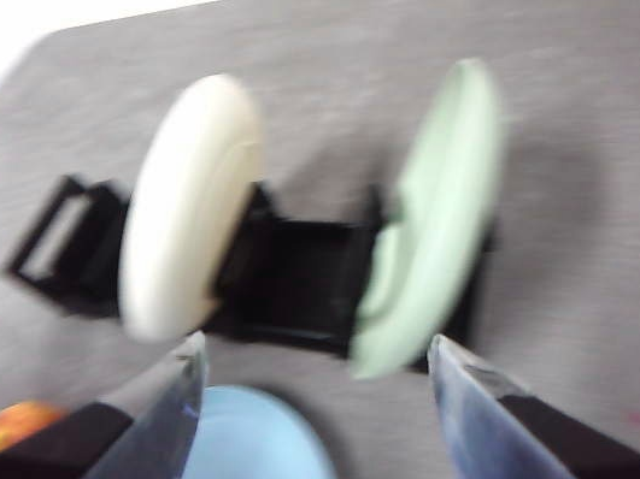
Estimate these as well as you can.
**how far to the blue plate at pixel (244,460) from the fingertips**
28.1 cm.

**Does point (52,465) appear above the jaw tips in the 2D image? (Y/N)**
N.

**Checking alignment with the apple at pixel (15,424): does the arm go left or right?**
Left.

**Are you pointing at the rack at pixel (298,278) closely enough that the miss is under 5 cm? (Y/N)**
N.

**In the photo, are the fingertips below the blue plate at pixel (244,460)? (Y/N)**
N.

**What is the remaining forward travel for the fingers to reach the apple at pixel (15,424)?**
20.4 cm.

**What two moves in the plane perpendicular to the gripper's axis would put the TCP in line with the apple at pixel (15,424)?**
21.8 cm to the left, then 18.7 cm down.

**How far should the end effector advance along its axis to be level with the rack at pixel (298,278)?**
29.7 cm.

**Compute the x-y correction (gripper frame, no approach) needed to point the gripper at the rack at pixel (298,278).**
1.8 cm to the left, then 11.5 cm down.

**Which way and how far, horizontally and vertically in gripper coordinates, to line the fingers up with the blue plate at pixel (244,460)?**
5.3 cm to the left, then 20.4 cm down.

